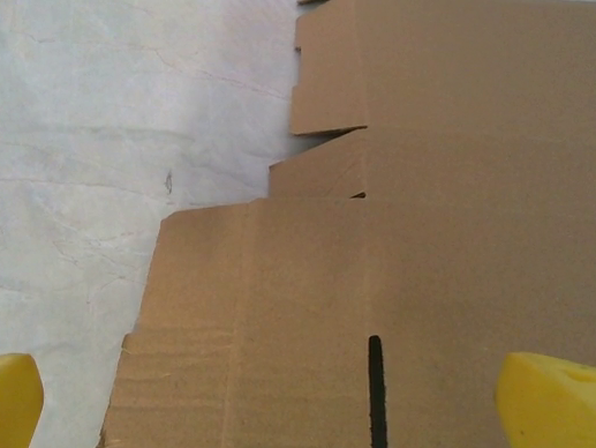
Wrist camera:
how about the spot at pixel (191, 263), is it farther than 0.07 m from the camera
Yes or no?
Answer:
yes
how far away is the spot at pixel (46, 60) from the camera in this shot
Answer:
0.236 m
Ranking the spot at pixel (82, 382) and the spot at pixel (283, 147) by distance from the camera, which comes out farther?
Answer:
the spot at pixel (283, 147)
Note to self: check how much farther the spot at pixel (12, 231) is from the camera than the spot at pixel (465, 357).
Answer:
0.033 m
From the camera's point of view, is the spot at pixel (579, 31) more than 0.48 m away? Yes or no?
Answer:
no
